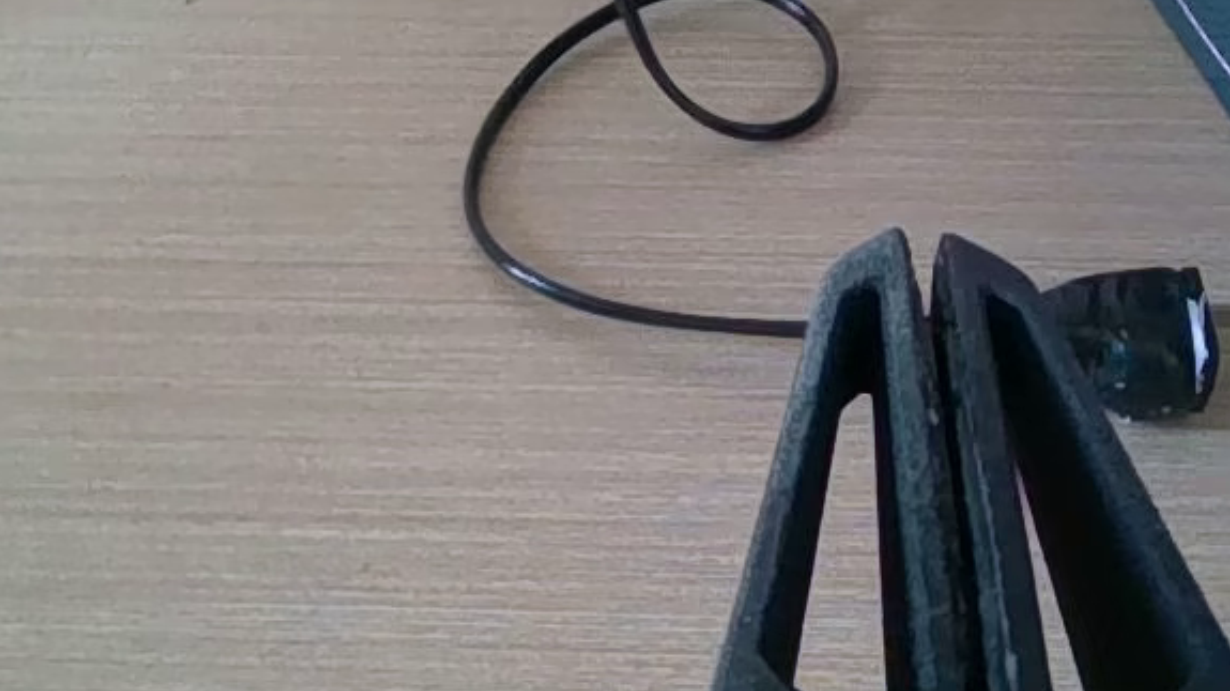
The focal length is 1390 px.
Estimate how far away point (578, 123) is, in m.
0.35
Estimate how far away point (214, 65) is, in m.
0.37
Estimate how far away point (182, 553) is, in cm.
26.7
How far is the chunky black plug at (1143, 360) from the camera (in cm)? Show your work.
Real span ~ 3.2 cm
Edge pixels: (1120, 269), (1159, 423)
Apparent span = sqrt((1159 - 1120)**2 + (423 - 269)**2) = 159 px
Depth = focal length * real span / apparent span = 1390 * 3.2 / 159 = 28.0 cm
